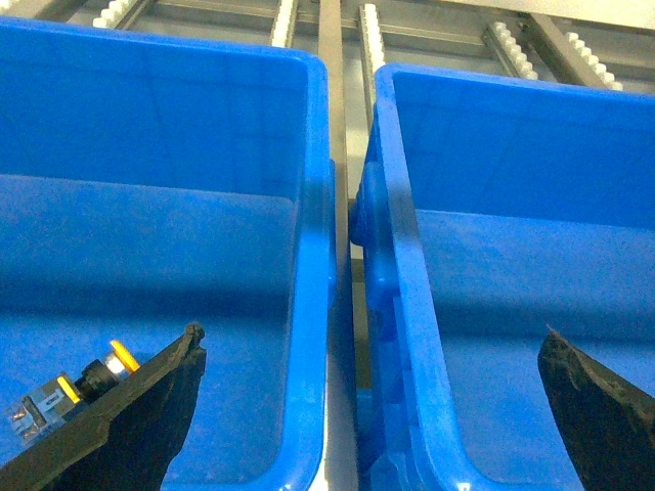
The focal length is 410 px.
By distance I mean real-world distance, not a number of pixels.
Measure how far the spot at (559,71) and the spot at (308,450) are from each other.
87.1 centimetres
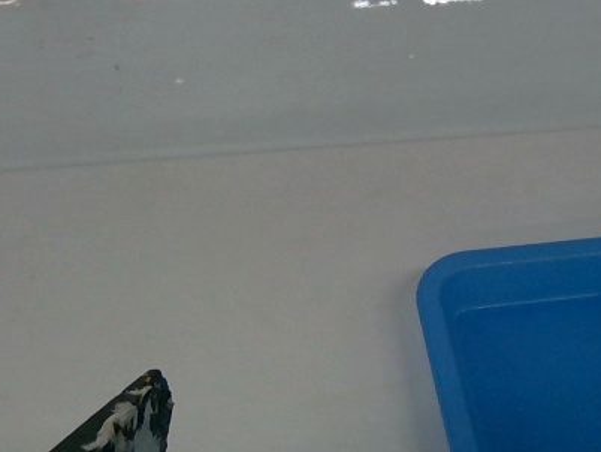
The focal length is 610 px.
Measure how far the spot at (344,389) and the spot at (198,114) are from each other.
26.5 centimetres
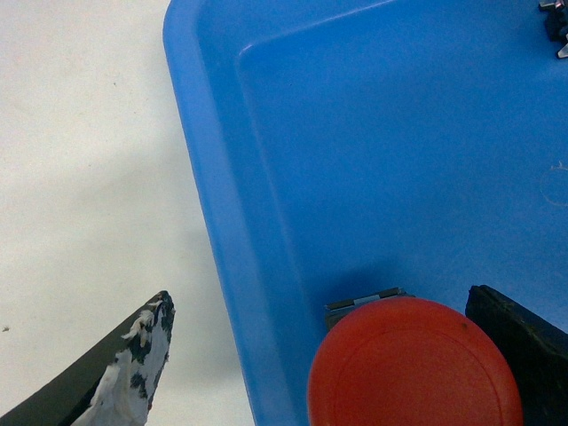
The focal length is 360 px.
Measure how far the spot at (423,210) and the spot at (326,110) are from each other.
6.1 centimetres
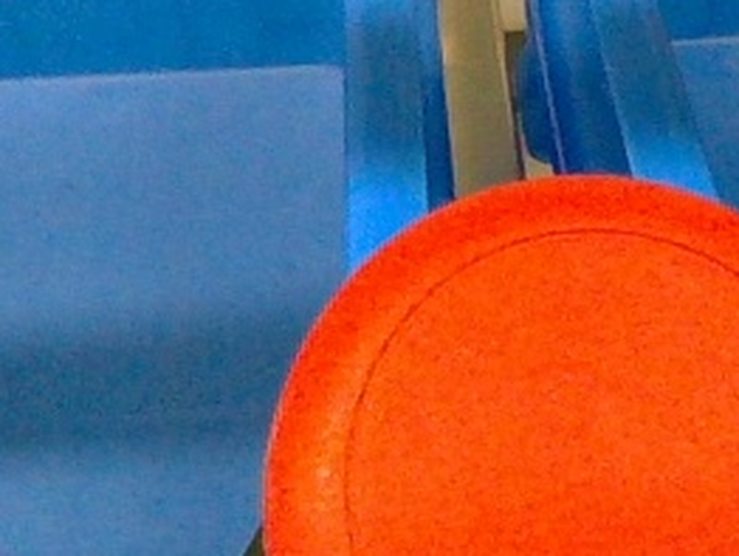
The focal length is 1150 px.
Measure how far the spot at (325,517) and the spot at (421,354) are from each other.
1.0 centimetres
